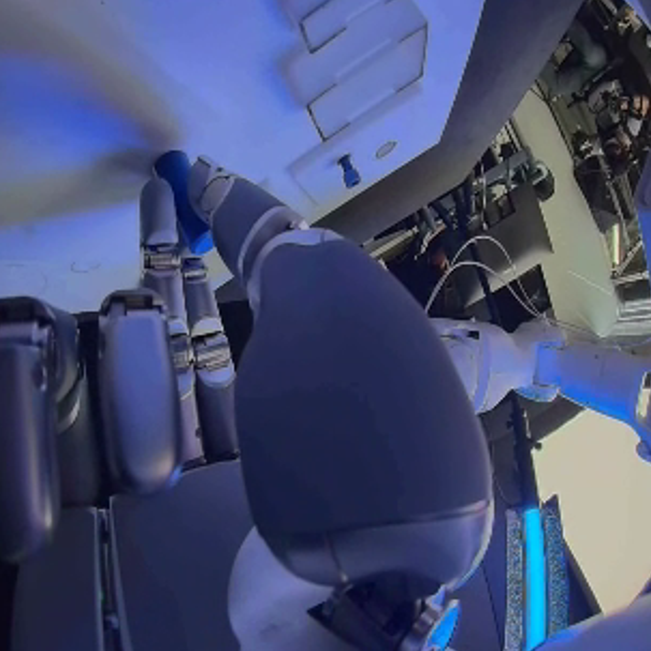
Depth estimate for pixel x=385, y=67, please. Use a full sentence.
Measured from the camera, pixel x=385, y=67 is 0.121m away.
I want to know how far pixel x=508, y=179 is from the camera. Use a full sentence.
In this image, the depth of pixel x=508, y=179 is roughly 1.349m.
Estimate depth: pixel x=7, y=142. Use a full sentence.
Pixel x=7, y=142 has a depth from the camera of 0.052m.
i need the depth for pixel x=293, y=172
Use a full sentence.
The camera sees pixel x=293, y=172 at a depth of 0.209m.
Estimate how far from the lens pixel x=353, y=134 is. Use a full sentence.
Pixel x=353, y=134 has a depth from the camera of 0.192m.
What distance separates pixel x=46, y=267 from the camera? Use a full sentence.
Pixel x=46, y=267 has a depth from the camera of 0.126m.
